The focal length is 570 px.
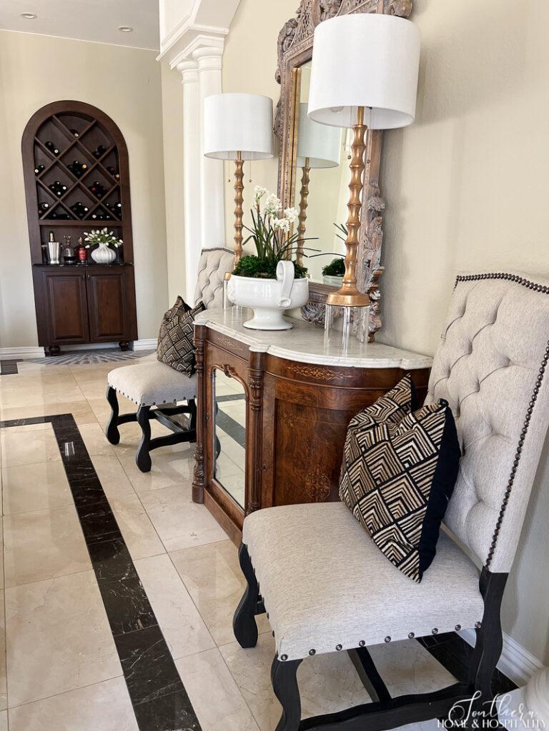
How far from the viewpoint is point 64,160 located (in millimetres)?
6090

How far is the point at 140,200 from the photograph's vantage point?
6395mm

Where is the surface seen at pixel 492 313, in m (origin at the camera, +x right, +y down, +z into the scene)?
(0.59, -0.14, 1.53)

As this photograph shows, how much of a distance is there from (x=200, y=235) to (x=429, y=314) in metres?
2.37

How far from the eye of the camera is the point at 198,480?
2951 mm

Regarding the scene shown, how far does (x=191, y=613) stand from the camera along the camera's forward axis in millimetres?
2080

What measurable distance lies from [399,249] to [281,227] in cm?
52

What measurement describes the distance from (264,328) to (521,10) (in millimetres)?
1428

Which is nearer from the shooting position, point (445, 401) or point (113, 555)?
point (445, 401)

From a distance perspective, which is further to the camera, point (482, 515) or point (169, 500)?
point (169, 500)

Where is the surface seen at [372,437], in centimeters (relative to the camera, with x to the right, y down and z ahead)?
(27, 20, 159)

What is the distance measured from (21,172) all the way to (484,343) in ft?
18.8

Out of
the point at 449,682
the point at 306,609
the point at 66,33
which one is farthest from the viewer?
the point at 66,33

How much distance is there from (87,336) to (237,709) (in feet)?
17.3

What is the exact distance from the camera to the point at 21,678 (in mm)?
1766

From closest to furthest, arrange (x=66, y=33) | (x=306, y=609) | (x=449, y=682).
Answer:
(x=306, y=609)
(x=449, y=682)
(x=66, y=33)

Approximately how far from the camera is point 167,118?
4.55 meters

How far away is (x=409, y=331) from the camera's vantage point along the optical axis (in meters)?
2.20

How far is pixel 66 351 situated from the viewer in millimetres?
6414

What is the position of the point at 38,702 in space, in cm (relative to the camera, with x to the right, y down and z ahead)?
(-69, 99, 167)

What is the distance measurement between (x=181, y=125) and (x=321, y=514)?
138 inches

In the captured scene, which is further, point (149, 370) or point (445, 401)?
point (149, 370)

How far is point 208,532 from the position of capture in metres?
2.66
